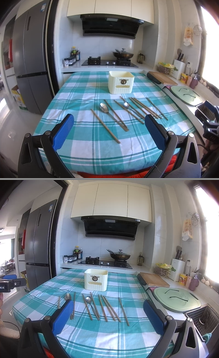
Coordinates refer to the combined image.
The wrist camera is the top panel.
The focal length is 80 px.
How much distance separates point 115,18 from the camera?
83.7 cm

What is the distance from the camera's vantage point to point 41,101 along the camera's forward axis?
101.4 centimetres

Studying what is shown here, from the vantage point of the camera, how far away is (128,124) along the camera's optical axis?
1.173 ft

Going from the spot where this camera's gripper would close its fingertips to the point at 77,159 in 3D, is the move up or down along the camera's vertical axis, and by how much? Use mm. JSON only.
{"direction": "down", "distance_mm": 195}

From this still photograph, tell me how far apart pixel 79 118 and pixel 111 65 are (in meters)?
0.81

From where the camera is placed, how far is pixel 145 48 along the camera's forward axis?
1.26 meters

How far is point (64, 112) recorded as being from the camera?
39.2 centimetres

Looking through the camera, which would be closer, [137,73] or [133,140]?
[133,140]

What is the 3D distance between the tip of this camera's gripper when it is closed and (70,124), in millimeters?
62

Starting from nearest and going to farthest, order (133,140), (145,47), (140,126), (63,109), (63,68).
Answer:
(133,140)
(140,126)
(63,109)
(63,68)
(145,47)

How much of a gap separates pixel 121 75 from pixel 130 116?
340 millimetres

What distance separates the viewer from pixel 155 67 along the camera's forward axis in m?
1.08

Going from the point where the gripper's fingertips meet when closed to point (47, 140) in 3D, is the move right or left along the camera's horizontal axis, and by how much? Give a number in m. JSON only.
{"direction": "left", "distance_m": 0.055}

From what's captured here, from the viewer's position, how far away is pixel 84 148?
0.804 ft

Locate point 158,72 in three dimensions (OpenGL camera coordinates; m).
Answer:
(0.609, 0.223, -0.900)

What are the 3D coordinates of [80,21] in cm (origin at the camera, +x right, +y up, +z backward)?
(-49.4, 120.3, -102.8)

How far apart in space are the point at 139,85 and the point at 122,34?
0.98 meters

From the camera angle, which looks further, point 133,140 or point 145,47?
point 145,47

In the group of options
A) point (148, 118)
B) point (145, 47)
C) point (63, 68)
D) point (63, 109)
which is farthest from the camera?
point (145, 47)

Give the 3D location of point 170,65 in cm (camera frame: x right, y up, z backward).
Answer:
(77.7, 32.6, -82.7)

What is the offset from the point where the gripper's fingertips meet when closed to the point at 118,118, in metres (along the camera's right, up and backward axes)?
(0.046, -0.100, -0.260)

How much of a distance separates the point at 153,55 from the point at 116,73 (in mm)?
849

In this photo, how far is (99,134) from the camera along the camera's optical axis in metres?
0.31

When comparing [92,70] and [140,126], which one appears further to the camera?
[92,70]

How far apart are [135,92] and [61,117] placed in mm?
520

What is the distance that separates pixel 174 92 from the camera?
0.49m

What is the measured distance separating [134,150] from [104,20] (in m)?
1.43
